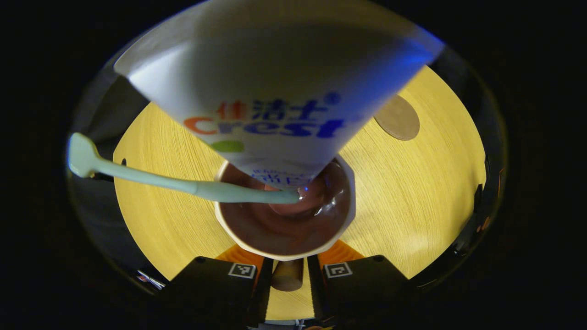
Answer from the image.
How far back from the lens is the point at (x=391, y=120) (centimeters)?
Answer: 19.6
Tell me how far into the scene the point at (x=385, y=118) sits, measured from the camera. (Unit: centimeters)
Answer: 19.7
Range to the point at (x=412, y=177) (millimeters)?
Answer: 179
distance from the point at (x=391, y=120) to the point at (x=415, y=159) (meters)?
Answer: 0.087
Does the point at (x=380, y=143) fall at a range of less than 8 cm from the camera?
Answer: no
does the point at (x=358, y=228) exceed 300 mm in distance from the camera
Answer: no
